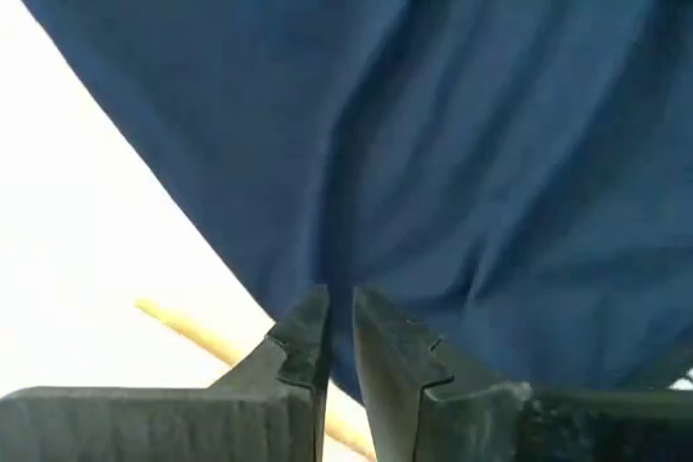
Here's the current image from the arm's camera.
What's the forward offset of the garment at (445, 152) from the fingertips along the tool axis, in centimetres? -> 5.9 cm
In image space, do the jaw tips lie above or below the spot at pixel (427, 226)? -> below
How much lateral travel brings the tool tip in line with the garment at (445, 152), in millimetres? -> 41 mm to the right
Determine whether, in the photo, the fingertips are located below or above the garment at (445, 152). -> below
